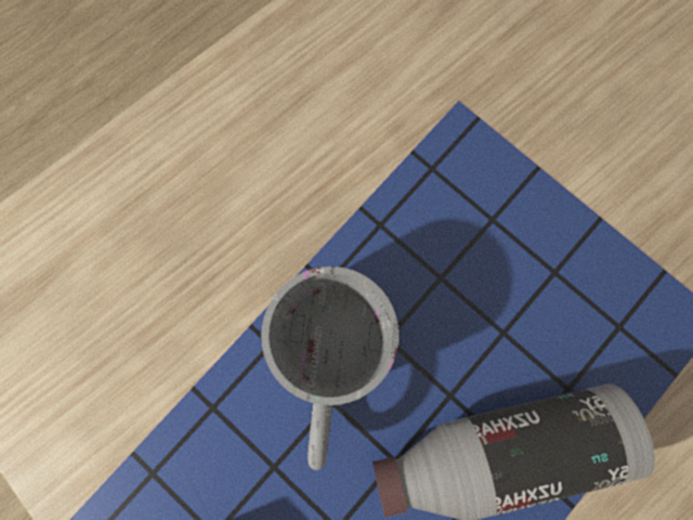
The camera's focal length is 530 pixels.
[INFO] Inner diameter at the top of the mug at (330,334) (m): 0.07
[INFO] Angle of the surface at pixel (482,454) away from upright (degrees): 66
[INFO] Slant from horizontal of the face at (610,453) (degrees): 7
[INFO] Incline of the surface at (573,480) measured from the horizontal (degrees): 29
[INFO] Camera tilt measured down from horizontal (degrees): 80
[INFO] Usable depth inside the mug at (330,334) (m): 0.05
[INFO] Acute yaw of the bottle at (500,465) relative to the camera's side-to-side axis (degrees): 13
